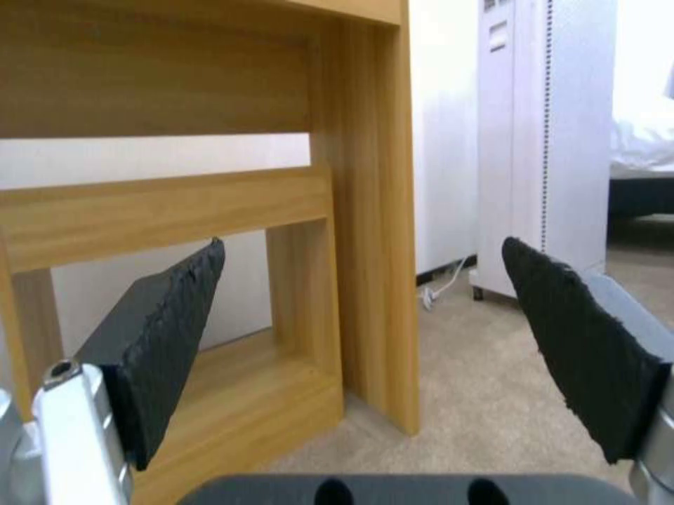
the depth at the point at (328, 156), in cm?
89.6 centimetres.
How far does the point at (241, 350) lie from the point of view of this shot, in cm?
101.9 centimetres.
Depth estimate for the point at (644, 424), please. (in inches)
3.0 inches.
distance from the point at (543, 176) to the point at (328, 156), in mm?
777 millimetres.
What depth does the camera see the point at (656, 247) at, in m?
1.918 metres.
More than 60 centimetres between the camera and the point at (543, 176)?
Yes.
